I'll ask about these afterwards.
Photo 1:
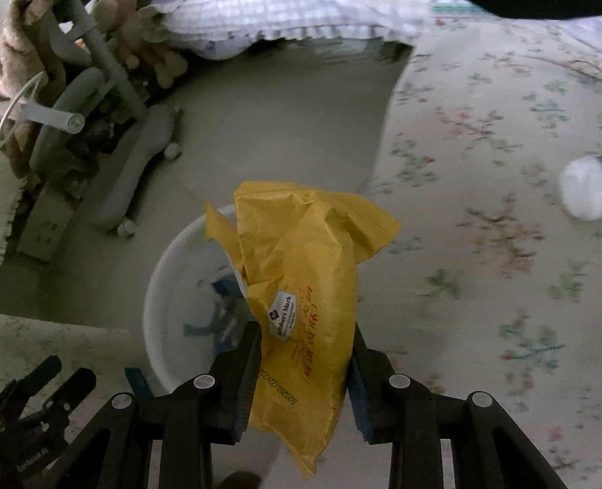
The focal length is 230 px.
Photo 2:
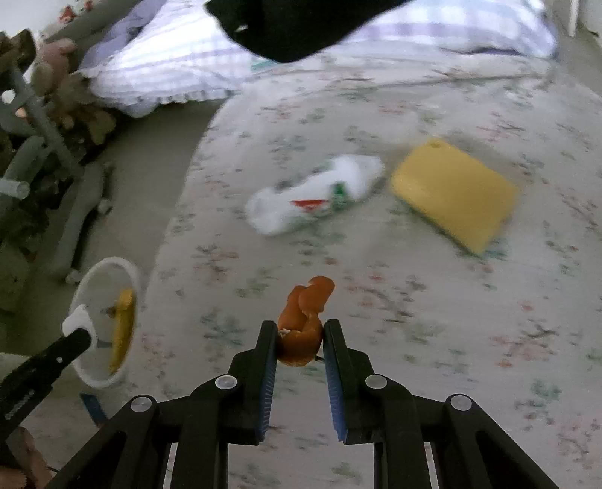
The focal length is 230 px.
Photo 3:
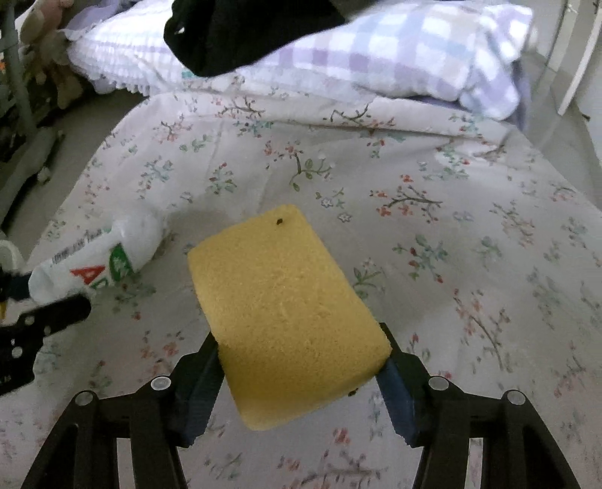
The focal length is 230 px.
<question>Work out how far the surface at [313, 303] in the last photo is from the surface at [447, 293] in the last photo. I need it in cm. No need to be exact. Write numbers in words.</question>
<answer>ten centimetres</answer>
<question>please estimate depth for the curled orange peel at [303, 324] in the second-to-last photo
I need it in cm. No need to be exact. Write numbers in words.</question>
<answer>eleven centimetres</answer>
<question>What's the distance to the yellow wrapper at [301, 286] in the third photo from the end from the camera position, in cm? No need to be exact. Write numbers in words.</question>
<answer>nine centimetres</answer>
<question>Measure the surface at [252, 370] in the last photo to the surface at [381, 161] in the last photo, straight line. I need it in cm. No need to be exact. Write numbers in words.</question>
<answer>seventeen centimetres</answer>
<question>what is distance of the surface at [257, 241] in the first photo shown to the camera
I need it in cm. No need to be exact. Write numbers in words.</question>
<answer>ten centimetres</answer>
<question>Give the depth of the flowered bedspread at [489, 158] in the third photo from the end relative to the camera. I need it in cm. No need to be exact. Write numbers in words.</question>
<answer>fourteen centimetres</answer>
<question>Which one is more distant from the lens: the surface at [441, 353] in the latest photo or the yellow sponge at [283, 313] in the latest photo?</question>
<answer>the surface at [441, 353] in the latest photo</answer>
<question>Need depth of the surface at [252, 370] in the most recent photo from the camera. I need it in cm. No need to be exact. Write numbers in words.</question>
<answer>nine centimetres</answer>
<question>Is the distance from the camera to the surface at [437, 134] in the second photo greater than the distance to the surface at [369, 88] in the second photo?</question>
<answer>no</answer>
